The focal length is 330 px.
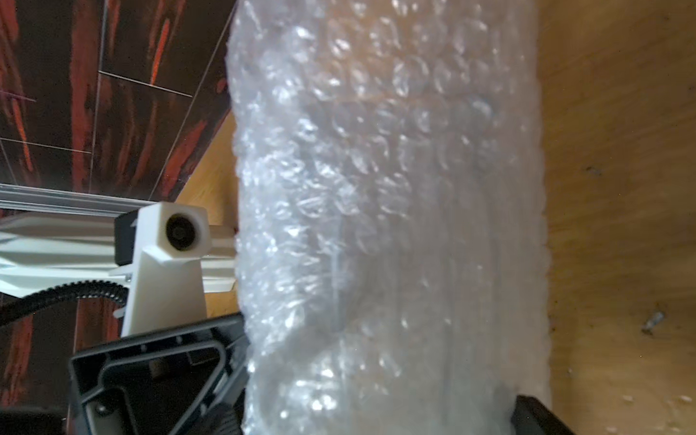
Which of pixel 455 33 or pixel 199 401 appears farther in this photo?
pixel 199 401

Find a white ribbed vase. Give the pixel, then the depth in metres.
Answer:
(23, 258), 0.305 metres

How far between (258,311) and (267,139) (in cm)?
4.4

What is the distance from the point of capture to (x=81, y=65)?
44.5 centimetres

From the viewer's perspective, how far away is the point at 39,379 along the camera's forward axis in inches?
26.63

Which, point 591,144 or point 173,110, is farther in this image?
point 173,110

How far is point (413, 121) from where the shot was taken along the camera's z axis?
8.3cm

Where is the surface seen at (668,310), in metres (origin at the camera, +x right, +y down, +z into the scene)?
(0.107, 0.029, 0.101)

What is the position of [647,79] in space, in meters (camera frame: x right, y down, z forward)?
(0.108, -0.047, 0.113)

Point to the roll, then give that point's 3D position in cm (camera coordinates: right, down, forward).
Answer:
(385, 147), at (1.0, -1.6, 8.2)

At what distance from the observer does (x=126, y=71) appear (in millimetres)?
465

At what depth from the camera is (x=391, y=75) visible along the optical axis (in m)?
0.083

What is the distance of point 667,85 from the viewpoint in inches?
4.29

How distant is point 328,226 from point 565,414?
4.78 inches

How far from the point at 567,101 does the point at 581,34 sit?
0.025 meters

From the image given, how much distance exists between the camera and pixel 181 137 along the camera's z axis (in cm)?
61.7

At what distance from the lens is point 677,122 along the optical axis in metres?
0.106

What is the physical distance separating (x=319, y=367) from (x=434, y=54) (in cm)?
7.9

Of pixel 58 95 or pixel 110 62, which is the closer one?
pixel 110 62
